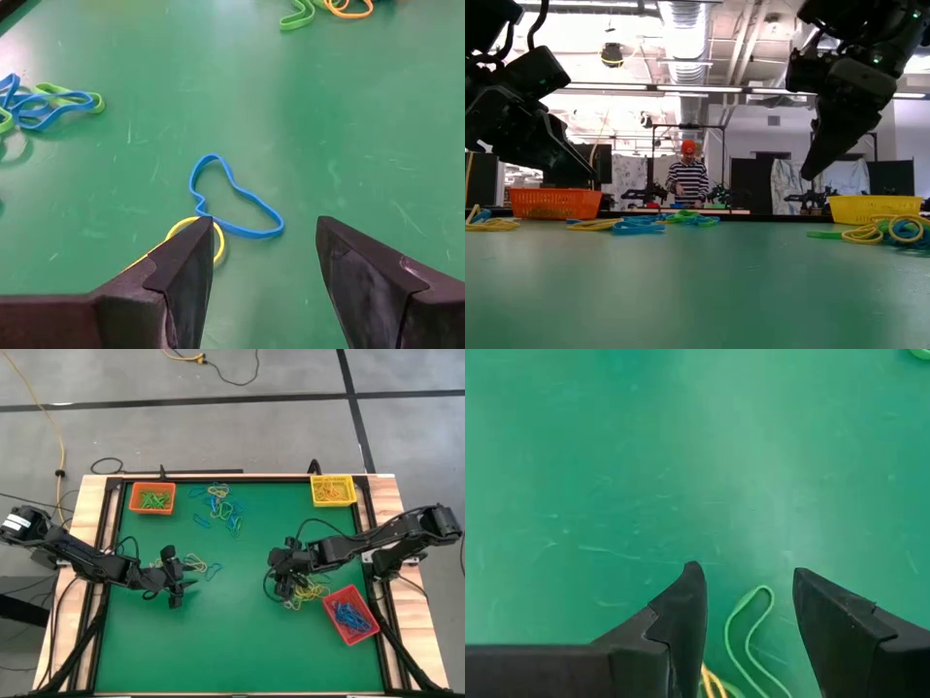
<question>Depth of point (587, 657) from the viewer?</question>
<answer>From the look of it, point (587, 657) is 1.4 inches from the camera.</answer>
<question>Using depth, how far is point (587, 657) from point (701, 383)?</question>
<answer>The vector from point (587, 657) to point (701, 383) has a length of 7.7 inches.</answer>
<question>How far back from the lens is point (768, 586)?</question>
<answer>Looking through the camera, point (768, 586) is about 6.7 inches away.</answer>
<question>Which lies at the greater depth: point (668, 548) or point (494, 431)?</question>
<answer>Of point (668, 548) and point (494, 431), the more remote from the camera is point (494, 431).</answer>
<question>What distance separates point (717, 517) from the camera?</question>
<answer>Point (717, 517) is at a depth of 7.1 inches.</answer>
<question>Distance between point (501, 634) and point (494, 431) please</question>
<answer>Straight-line distance, point (501, 634) to point (494, 431): 4.9 inches.</answer>
